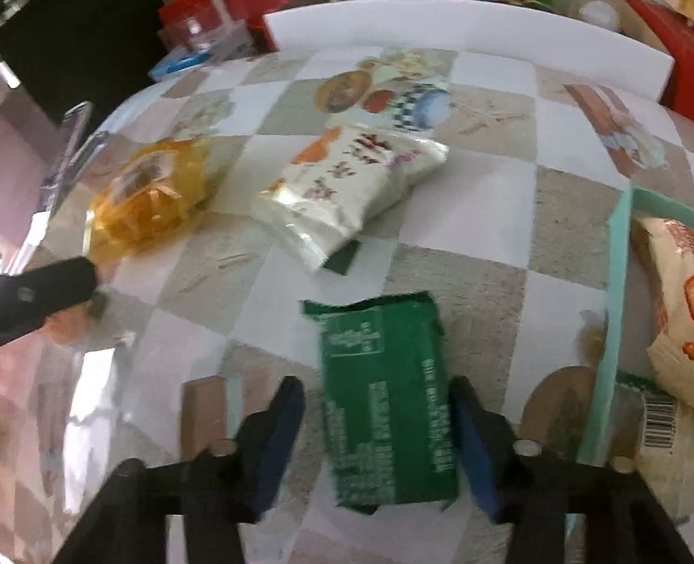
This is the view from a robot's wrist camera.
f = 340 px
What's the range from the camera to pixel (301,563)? Approximately 9.9 cm
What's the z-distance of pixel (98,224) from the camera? Approximately 17.0 cm
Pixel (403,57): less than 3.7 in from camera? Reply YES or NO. NO
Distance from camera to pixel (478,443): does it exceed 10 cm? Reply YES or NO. NO
